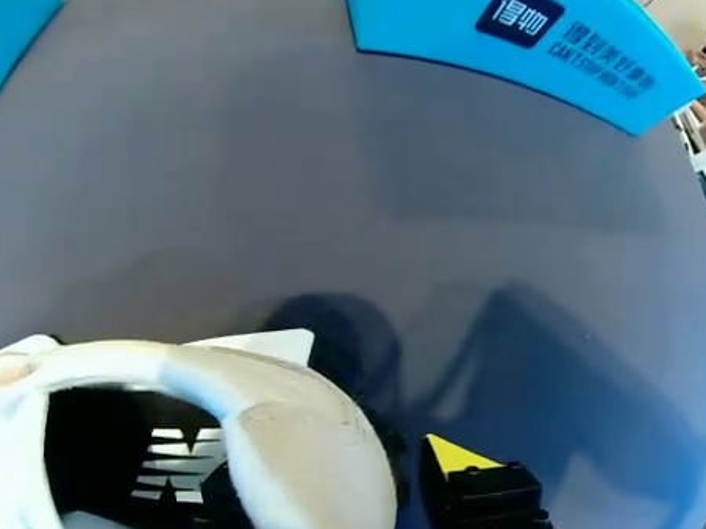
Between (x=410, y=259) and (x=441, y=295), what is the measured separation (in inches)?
0.99

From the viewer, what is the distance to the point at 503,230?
19.0cm

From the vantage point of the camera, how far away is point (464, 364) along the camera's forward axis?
0.162 meters

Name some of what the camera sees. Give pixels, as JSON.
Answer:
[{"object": "heel collar", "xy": [322, 479]}]

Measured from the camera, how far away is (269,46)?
0.202m

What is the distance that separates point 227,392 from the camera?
0.199ft

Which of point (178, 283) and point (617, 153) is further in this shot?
point (617, 153)

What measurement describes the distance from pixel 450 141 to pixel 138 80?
9.05 inches

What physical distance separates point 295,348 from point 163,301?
73mm

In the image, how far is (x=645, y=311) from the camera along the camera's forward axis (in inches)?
8.10

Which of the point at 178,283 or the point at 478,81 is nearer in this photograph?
the point at 178,283

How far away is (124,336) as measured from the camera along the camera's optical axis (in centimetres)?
13.5

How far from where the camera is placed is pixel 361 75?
205 millimetres

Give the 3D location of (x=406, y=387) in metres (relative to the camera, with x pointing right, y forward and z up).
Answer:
(0.027, 0.153, -0.061)

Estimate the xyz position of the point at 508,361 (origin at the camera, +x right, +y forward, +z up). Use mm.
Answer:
(89, 167, -53)

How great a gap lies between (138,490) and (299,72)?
247 millimetres

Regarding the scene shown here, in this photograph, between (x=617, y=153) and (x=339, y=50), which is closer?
(x=339, y=50)

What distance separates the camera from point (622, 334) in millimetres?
192
